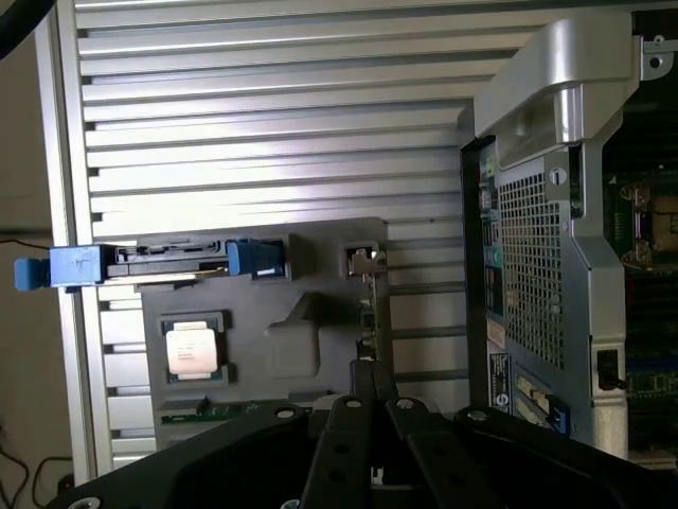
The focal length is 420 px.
Could you estimate how far the spot at pixel 84,55 is from the camera?
about 36.7 cm
how far away is the spot at pixel 610,420 from the camera in this shot
about 19.9 cm
What's the camera depth reading for the spot at pixel 399,428?
about 9.6 cm
distance from camera to the spot at pixel 228,129?
about 36.8 cm
